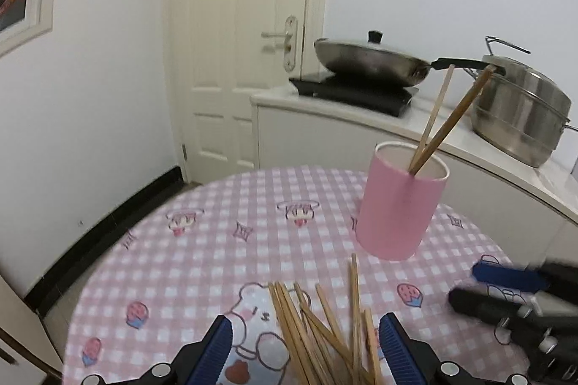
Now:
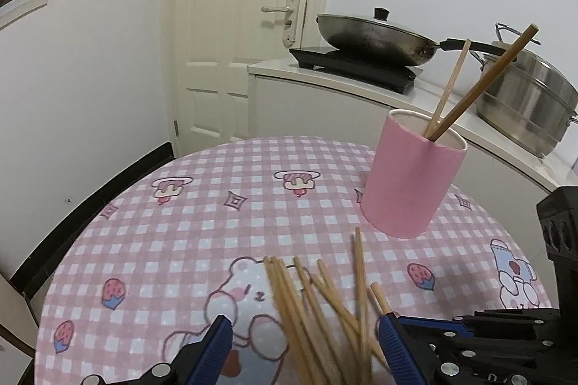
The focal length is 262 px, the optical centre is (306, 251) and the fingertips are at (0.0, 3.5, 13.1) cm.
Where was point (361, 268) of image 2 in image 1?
[355, 289]
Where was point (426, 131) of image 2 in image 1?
[411, 161]
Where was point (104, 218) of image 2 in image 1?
[125, 247]
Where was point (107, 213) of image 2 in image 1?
[126, 242]
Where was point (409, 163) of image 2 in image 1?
[395, 195]
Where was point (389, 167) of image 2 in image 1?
[378, 198]
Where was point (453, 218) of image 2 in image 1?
[444, 238]
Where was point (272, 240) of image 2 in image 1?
[275, 267]
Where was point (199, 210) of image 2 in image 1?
[211, 240]
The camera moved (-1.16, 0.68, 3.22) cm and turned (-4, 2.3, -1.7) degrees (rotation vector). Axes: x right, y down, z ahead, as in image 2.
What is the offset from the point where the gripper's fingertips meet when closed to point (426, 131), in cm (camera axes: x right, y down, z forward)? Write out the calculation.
Same point in image 1: (411, 161)
Lens distortion: too large to triangulate
Estimated depth: about 22.1 cm
Right of the camera: about 11.9 cm
Down from the camera: about -12.0 cm
From the fingertips = (right, down, depth) - fingertips = (11.9, -12.0, 22.1) - (0.0, 3.5, 13.1) = (11.9, -15.5, 9.0) cm
Is that point where the fingertips would close? no
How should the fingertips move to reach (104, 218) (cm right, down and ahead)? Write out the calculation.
Same point in image 1: (125, 247)
Lens distortion: too large to triangulate
Estimated depth: about 22.5 cm
Right of the camera: about -22.4 cm
Down from the camera: about -3.6 cm
From the fingertips = (right, down, depth) - fingertips = (-22.4, -3.6, 22.5) - (0.0, 3.5, 13.1) = (-22.4, -7.1, 9.4) cm
Is that point where the fingertips would close? no
